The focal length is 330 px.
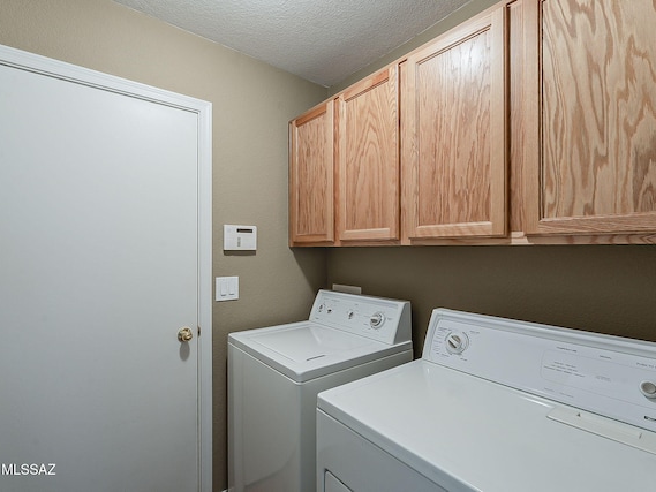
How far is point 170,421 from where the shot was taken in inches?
63.1

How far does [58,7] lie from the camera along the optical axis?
4.38 ft

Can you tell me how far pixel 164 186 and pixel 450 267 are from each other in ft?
4.75

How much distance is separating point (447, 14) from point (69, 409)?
2.45 m

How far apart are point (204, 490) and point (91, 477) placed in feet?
1.82

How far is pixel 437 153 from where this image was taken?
4.06 feet

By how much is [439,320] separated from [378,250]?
63 centimetres

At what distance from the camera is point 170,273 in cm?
161

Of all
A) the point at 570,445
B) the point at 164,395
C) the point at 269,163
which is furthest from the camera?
the point at 269,163

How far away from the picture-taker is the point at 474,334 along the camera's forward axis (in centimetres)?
127

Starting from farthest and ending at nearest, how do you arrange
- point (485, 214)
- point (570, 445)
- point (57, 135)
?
1. point (57, 135)
2. point (485, 214)
3. point (570, 445)

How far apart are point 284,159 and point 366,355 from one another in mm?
1278

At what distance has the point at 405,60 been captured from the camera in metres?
1.37

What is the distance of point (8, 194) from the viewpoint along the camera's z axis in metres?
1.23

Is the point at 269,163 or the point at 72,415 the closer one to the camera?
the point at 72,415

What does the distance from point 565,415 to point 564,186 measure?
0.65 m

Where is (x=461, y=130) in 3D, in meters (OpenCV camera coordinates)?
(0.47, -0.41, 1.16)

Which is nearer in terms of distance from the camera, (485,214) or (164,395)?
(485,214)

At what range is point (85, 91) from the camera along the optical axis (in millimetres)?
1381

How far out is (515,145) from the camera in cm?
104

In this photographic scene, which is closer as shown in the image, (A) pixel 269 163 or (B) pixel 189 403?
(B) pixel 189 403

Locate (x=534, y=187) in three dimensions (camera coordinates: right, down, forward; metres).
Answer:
(0.62, -0.18, 0.99)

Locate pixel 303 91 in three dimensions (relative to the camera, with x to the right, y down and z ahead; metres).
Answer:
(-0.16, -1.01, 2.13)
